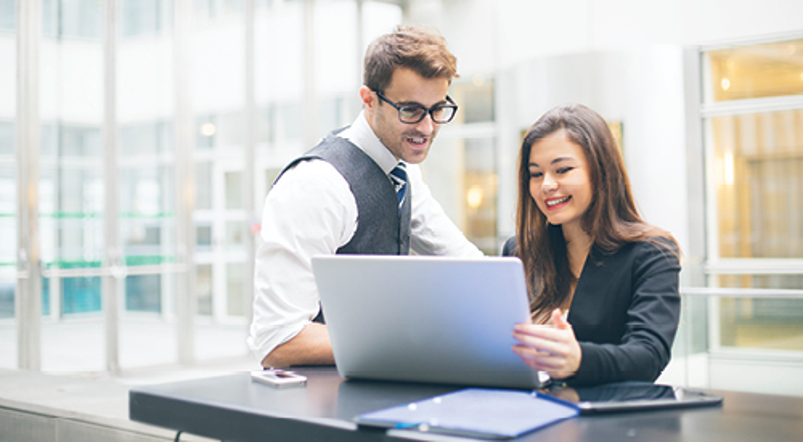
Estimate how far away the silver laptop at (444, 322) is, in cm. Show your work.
Edges: (322, 313), (529, 317)
Actual span across the view ≈ 34.4 cm
Span in pixels = √((529 - 322)² + (317 - 313)²) = 207 px
Focal length ≈ 770 px
Distance from the camera = focal length × actual span / span in pixels = 770 × 34.4 / 207 = 128.0 cm
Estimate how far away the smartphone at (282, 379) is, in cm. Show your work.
Edges: (251, 378), (307, 378)
Actual span across the view ≈ 10.1 cm
Span in pixels = 307 - 251 = 56 px
Distance from the camera = focal length × actual span / span in pixels = 770 × 10.1 / 56 = 138.9 cm
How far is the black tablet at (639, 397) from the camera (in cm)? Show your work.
Edges: (534, 392), (721, 402)
Actual span across the view ≈ 29.6 cm
Span in pixels = √((721 - 534)² + (402 - 392)²) = 187 px
Distance from the camera = focal length × actual span / span in pixels = 770 × 29.6 / 187 = 121.9 cm
